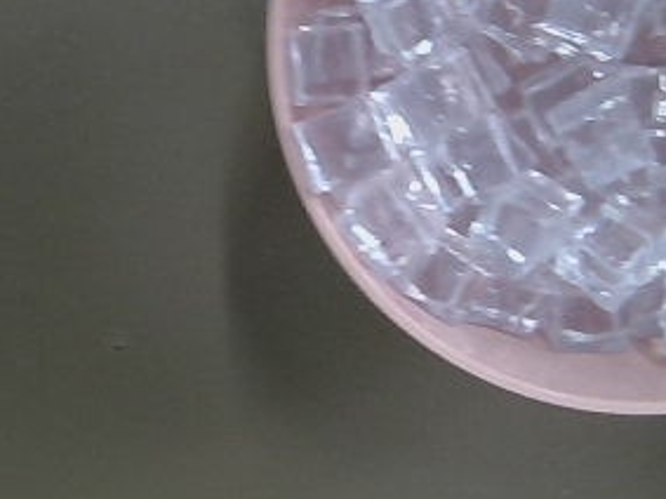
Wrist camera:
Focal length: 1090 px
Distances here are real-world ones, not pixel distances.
[request] Point (478, 48) to point (577, 403), how far? Tell me briefly.
[reply] The distance is about 4.5 in.
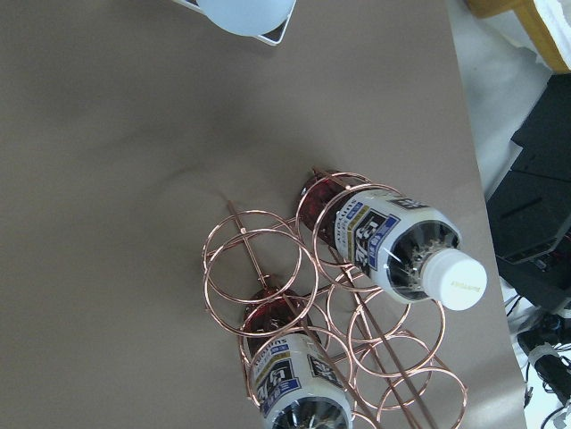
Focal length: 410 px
[request] Point (87, 316) to point (390, 64), how far? Tell me briefly.
[reply] The distance is about 14.8 in.
